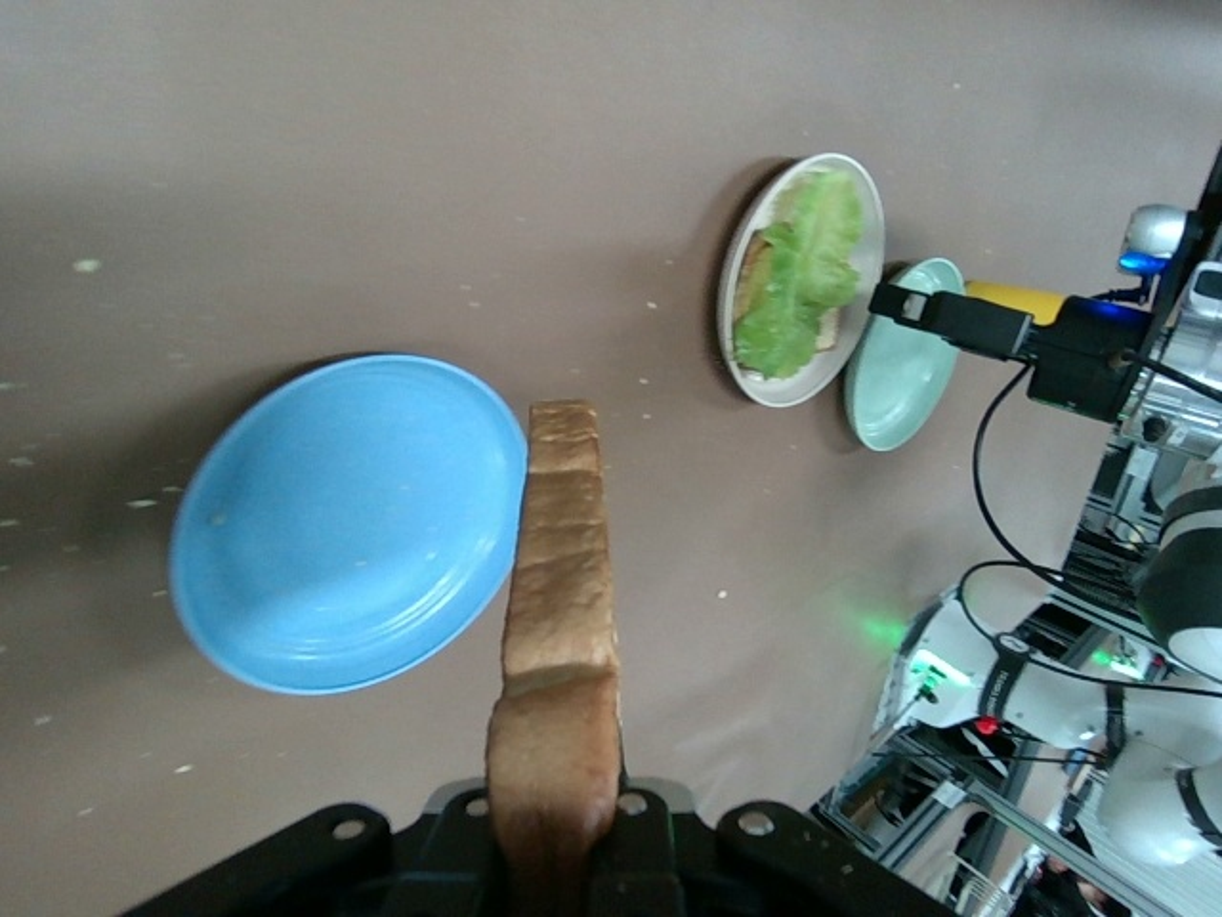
Q: Of two statements, 'the plate located at <346, 526> is left of the centre' and 'the plate located at <346, 526> is right of the centre', which is false, the first or the second?
A: The second.
Q: If the plate located at <346, 526> were slid straight up to the top edge of the photo, would it still be in the left half?
A: Yes.
